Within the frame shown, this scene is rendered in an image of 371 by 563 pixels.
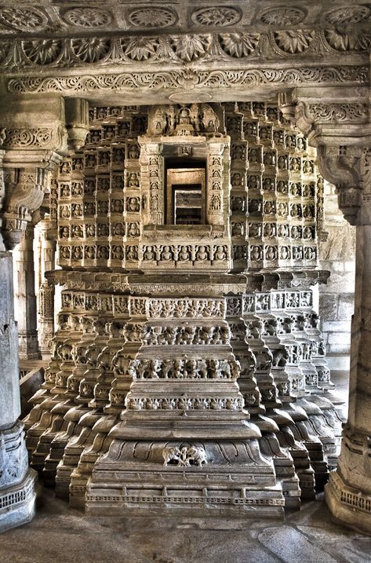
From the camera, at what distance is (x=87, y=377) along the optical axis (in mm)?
6926

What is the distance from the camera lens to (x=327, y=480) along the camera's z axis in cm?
619

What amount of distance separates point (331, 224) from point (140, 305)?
20.8 ft

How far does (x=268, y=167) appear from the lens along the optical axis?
7.07m

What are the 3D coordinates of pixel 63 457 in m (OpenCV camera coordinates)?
(-1.33, 1.92, 6.14)

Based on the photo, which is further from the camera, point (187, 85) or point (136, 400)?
point (136, 400)

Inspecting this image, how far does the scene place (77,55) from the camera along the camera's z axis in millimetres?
4918

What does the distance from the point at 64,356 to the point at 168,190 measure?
2711mm

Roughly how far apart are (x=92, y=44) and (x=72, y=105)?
56 centimetres

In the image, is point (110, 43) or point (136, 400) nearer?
point (110, 43)

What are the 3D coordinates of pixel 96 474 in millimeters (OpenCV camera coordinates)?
(-852, 1856, 5395)

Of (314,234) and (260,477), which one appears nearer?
(260,477)

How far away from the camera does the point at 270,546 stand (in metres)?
4.70

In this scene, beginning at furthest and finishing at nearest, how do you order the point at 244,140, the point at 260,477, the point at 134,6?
the point at 244,140
the point at 260,477
the point at 134,6

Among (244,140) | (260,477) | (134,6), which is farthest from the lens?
(244,140)

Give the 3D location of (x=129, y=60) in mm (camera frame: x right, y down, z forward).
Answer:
(-491, -1924, 4879)

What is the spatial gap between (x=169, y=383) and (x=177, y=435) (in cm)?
53

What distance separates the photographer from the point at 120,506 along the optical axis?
5.27m

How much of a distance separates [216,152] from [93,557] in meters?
3.99

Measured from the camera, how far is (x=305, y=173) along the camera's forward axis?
24.8 feet

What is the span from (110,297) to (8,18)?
3.43 meters

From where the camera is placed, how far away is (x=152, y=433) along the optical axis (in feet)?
18.6

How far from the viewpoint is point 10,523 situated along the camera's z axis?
494cm
